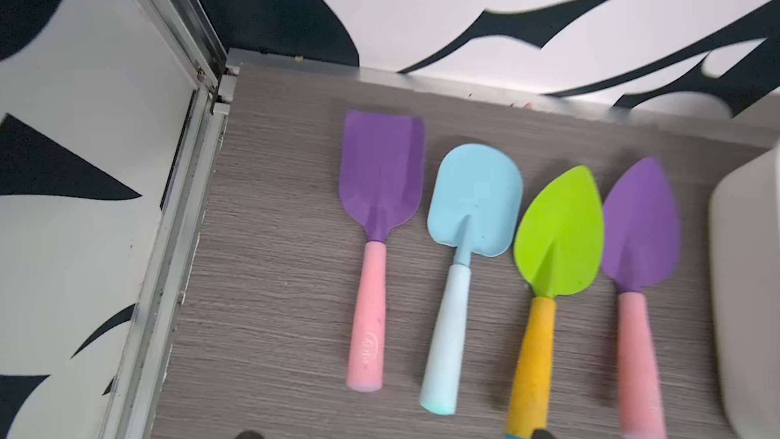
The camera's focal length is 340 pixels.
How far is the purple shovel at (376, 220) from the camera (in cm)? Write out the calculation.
Physical size ≈ 20.5 cm
Edges: (362, 391), (386, 115)
Size in pixels = √((386 - 362)² + (391 - 115)²) = 277 px
Depth = focal length × physical size / size in pixels = 340 × 20.5 / 277 = 25.2 cm
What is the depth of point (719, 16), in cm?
25.9
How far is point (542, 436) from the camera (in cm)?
8.8
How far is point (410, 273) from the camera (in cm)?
27.6
